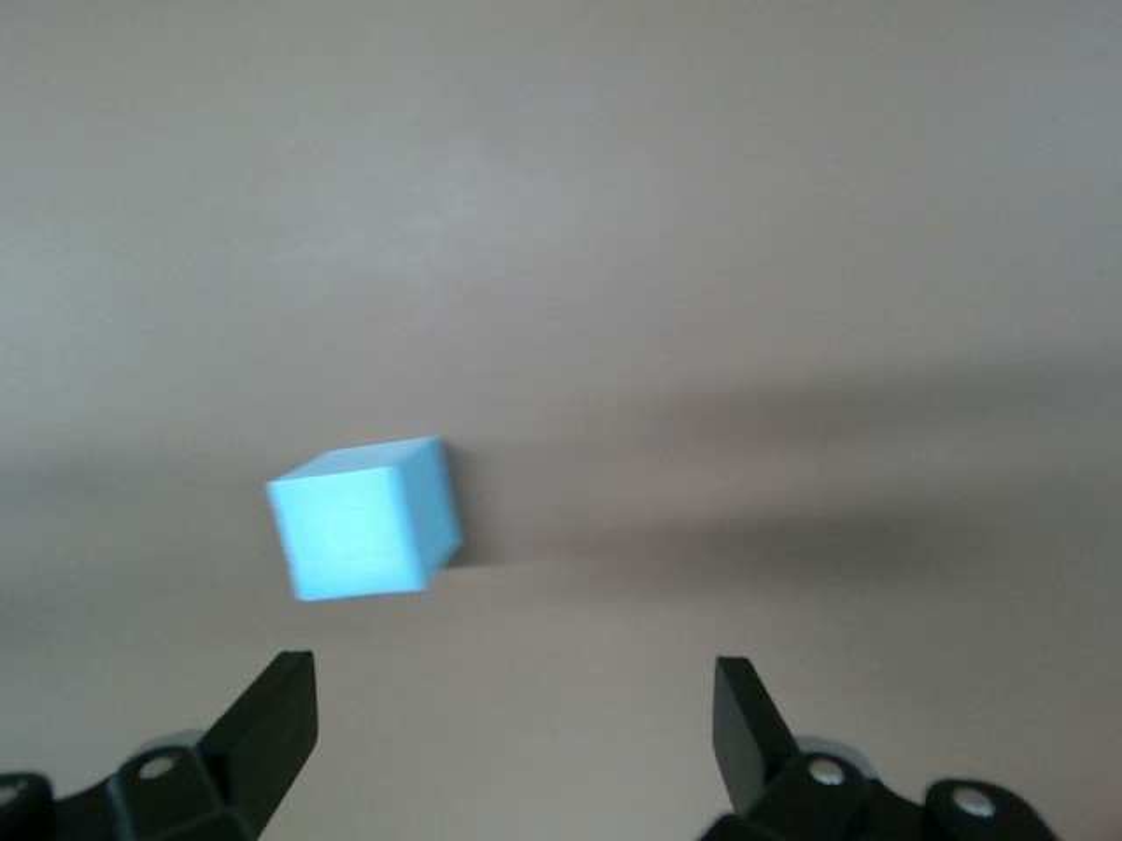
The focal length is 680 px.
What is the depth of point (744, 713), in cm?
12.2
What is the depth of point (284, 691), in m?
0.134
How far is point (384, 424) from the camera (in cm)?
35.6
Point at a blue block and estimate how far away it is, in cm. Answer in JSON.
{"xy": [365, 519], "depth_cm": 31.1}
